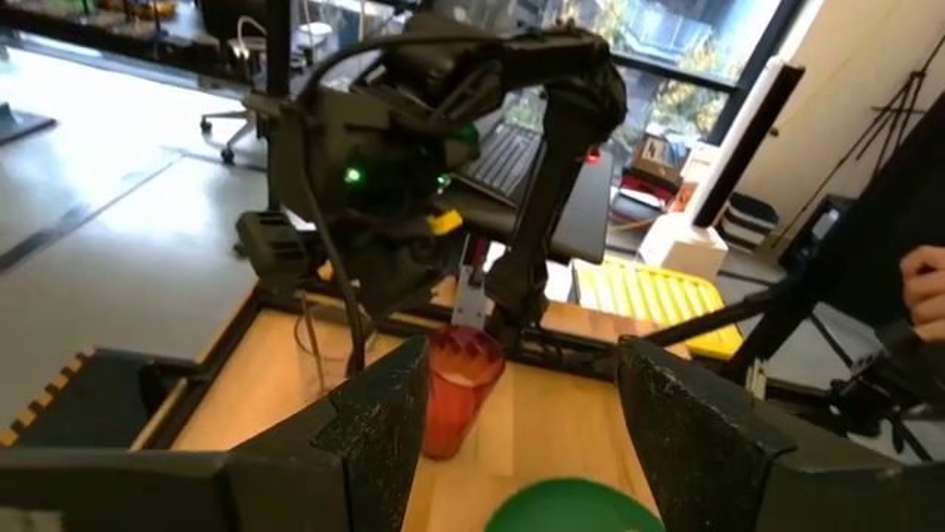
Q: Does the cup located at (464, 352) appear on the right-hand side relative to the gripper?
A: no
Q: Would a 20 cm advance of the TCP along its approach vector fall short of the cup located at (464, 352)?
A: yes
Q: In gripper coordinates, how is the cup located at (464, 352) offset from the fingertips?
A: left 2.5 cm, down 20.4 cm, forward 36.1 cm
